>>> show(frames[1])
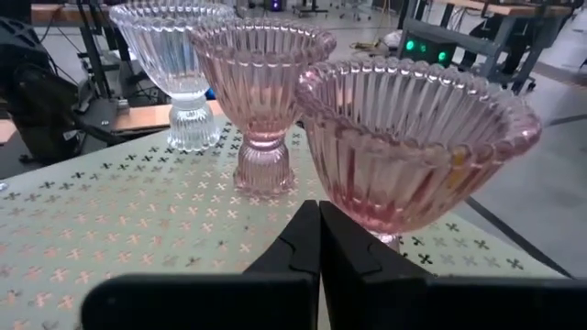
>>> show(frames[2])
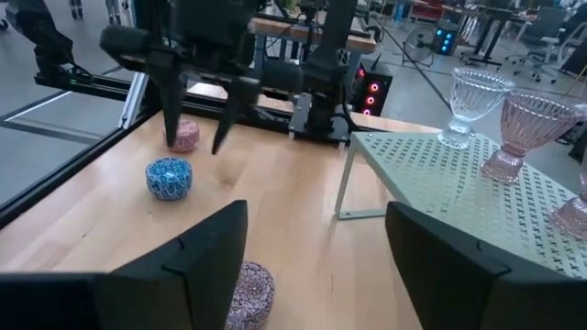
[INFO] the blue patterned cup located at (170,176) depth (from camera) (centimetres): 41
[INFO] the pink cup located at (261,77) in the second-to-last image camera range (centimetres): 13
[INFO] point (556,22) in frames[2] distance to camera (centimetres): 414
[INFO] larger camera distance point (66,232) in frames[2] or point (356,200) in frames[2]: point (356,200) in frames[2]
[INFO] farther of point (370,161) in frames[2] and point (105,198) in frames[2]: point (105,198) in frames[2]
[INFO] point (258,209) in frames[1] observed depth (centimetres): 17
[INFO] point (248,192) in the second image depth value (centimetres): 46
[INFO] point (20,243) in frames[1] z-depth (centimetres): 14
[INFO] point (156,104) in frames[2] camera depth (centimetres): 64
